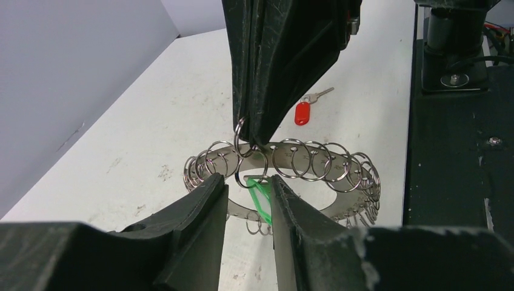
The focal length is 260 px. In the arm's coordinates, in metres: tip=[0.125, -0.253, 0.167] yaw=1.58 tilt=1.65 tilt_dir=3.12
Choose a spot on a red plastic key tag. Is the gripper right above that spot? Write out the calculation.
Red plastic key tag: pixel (302, 113)
Spot straight below the gripper: (246, 178)
Gap right in the image: about 0.026 m
Gap up in the image: about 0.230 m
Image right, in the arm's axes = (cos(yaw), sin(yaw)) = (cos(1.58), sin(1.58)) = (-0.009, 1.000)
Image up, in the arm's axes = (-sin(yaw), cos(yaw)) = (-1.000, -0.009)
Move = gap right * image right + gap up * image up = 0.026 * (-0.009, 1.000) + 0.230 * (-1.000, -0.009) = (-0.230, 0.024) m
Target = tip + move = (0.125, -0.253) + (-0.230, 0.024) = (-0.105, -0.229) m
Distance to move = sqrt((-0.230)^2 + 0.024^2) = 0.231 m
Lined up (within 0.02 m)? 0.231 >= 0.02, so no
